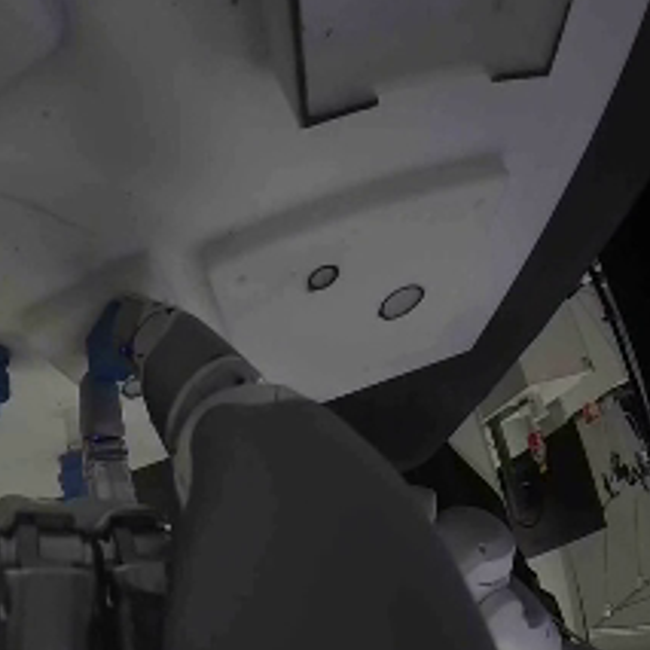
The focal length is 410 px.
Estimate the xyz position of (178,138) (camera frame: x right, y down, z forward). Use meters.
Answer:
(-0.035, -0.041, 0.101)

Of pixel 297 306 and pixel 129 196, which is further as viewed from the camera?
pixel 297 306

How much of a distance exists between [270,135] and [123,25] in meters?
0.047

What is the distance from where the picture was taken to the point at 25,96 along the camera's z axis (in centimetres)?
7.2

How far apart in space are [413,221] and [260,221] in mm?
56

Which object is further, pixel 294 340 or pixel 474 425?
pixel 474 425

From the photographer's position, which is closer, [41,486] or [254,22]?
[254,22]

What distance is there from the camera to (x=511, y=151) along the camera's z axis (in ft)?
0.501

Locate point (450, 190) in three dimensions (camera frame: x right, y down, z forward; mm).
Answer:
(45, -39, 148)

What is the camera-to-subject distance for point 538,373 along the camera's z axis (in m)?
1.503

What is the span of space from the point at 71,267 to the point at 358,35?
96mm

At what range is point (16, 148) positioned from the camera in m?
0.079

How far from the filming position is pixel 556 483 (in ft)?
5.044

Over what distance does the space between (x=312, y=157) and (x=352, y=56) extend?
4.2cm

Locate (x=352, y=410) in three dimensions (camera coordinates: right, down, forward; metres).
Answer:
(0.022, 0.053, 0.327)

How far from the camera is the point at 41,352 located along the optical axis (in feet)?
0.414

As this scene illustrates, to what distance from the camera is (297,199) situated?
13.5 cm

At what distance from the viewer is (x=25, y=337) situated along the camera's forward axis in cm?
12.2

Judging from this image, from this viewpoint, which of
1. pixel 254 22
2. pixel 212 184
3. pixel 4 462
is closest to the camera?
pixel 254 22

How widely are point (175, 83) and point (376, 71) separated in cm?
4.6

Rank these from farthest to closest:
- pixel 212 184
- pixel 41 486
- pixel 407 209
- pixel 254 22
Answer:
pixel 41 486
pixel 407 209
pixel 212 184
pixel 254 22

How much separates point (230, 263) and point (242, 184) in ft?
0.080

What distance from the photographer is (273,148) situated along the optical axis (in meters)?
0.117
